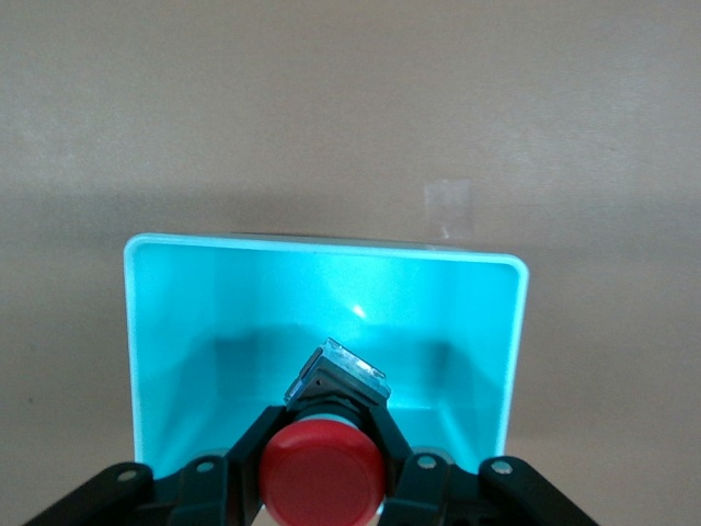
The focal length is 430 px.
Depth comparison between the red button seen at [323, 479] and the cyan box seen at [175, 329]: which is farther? cyan box
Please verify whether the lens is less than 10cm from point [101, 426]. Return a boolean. false
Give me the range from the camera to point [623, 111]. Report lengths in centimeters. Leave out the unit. 20.9
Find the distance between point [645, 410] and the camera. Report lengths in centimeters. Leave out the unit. 24.4
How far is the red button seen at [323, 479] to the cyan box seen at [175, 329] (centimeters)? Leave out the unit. 10.1
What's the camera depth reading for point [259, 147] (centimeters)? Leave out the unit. 21.3
